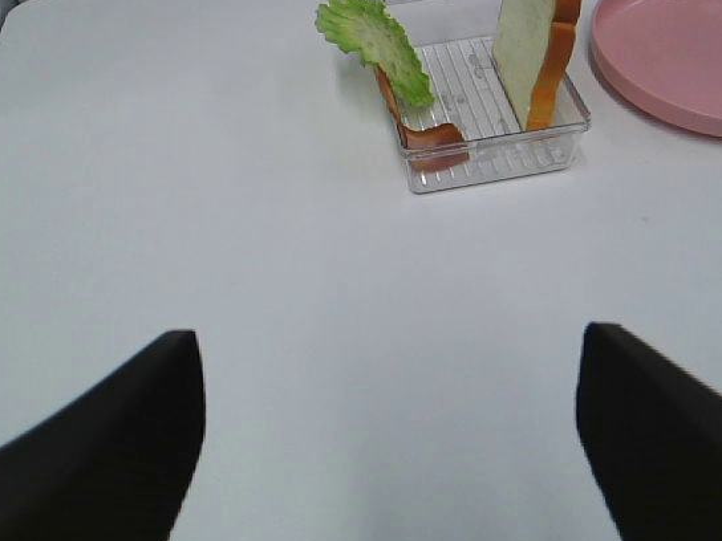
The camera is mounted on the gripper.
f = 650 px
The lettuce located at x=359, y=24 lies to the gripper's left.
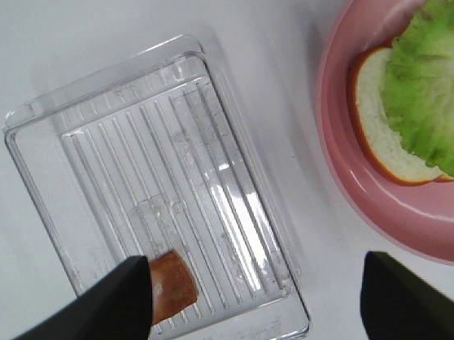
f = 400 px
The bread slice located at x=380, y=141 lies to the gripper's right.
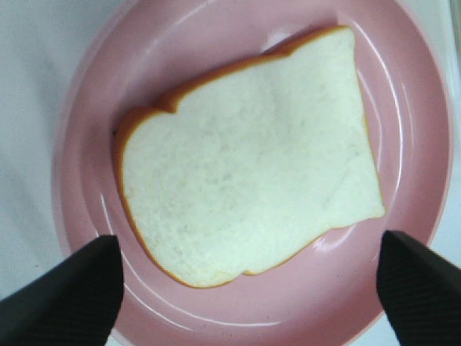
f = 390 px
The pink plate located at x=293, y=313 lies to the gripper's right.
